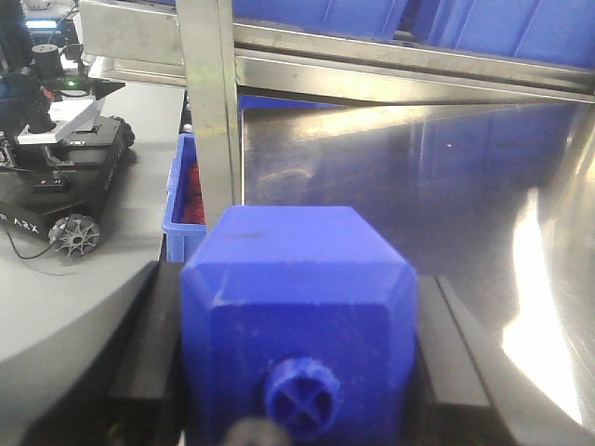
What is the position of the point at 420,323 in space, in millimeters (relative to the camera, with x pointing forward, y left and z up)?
(89, -26, -23)

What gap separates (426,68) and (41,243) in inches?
52.42

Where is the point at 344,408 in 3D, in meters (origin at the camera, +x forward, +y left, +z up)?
(0.076, -0.010, -0.034)

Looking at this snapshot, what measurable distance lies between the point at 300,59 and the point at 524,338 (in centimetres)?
43.5

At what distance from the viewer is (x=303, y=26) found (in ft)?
2.214

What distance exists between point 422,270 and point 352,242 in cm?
33.0

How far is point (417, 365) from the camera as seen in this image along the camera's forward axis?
8.2cm

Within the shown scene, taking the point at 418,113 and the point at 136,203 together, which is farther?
the point at 136,203

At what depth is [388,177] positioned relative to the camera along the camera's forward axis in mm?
516

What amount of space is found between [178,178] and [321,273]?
3.016ft

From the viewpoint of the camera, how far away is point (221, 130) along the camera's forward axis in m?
0.634

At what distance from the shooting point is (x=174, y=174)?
984mm

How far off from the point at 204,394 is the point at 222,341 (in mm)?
13

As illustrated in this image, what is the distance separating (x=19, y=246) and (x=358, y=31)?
132.4 centimetres

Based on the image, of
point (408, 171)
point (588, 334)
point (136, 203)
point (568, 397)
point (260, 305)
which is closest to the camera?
point (260, 305)

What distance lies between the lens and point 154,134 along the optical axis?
208.7 centimetres

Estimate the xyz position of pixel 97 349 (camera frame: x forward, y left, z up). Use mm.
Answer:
(71, 29, -23)

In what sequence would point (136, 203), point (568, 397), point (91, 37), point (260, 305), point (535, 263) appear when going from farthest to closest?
point (136, 203) > point (91, 37) > point (535, 263) > point (568, 397) > point (260, 305)

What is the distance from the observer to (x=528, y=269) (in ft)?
1.353

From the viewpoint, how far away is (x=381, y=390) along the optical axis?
78 millimetres

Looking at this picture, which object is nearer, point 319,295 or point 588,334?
point 319,295

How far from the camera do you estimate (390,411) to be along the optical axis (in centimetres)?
7.9

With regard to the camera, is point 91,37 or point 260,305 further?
point 91,37
